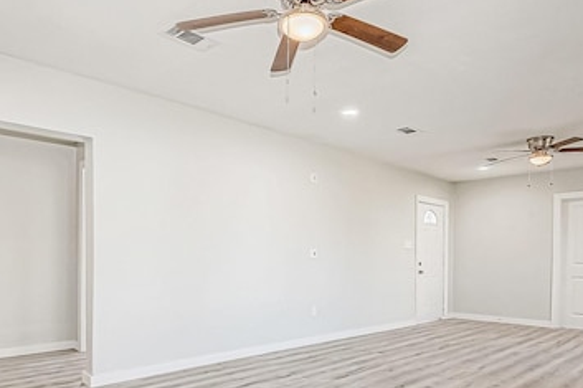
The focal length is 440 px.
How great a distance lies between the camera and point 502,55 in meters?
3.57

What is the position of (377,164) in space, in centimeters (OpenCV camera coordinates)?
(136, -44, 739)

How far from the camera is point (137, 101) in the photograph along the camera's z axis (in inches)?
170

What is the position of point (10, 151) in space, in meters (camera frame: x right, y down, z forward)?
(-3.42, -0.50, 5.22)

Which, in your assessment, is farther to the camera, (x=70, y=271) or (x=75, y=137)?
(x=70, y=271)

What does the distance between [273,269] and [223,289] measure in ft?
2.66

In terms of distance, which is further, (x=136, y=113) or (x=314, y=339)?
(x=314, y=339)

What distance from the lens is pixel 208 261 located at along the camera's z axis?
474 cm

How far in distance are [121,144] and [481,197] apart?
716cm

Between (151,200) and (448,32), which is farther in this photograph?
(151,200)

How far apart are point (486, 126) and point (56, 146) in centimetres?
529

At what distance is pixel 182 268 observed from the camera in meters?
4.48

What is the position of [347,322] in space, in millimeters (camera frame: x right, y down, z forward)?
(816, 1947, 6488)

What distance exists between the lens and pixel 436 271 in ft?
28.3

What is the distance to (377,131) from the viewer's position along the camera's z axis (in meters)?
5.68

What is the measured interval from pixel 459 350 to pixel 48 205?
18.3ft

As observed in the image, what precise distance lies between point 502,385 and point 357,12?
3549 millimetres

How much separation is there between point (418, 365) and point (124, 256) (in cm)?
334

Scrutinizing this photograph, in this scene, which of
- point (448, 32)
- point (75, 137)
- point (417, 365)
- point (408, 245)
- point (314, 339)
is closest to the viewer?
point (448, 32)

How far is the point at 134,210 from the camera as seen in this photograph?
4161 millimetres

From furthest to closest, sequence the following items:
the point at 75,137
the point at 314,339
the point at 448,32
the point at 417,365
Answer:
the point at 314,339
the point at 417,365
the point at 75,137
the point at 448,32

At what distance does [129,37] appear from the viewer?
3229 mm

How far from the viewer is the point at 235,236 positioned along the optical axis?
5.06 metres
